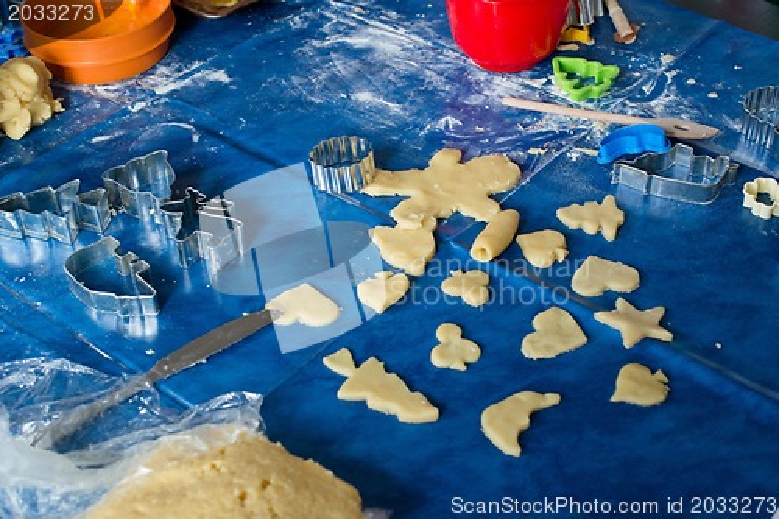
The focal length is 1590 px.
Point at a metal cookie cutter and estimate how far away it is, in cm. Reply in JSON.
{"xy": [676, 175], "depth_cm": 148.9}
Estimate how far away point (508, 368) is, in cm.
130.3
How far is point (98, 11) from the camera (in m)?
1.69
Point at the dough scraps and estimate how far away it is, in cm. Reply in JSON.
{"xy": [446, 187], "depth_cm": 147.2}
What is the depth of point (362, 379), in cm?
129.4
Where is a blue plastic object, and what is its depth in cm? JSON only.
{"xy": [633, 142], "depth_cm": 151.0}
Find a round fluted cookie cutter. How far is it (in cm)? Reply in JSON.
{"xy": [341, 164], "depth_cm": 151.9}
